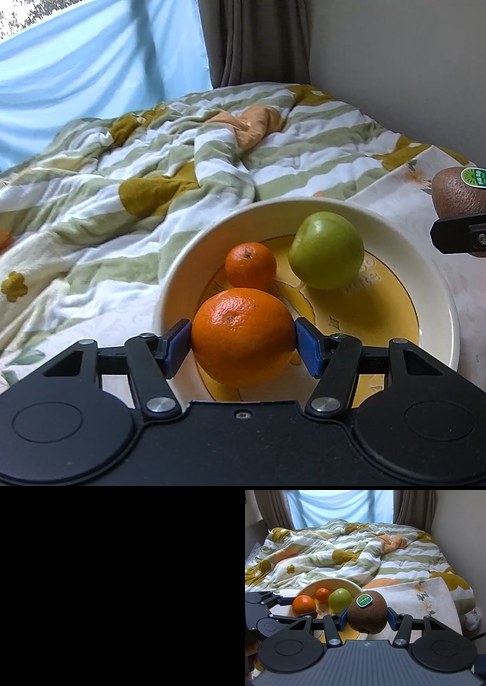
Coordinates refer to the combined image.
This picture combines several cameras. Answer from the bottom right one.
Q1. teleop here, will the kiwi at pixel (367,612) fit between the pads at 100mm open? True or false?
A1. True.

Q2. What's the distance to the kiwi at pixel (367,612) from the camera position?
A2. 110mm.

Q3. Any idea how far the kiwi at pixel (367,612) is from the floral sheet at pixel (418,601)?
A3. 188mm.

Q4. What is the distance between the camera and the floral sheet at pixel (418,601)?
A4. 251mm.

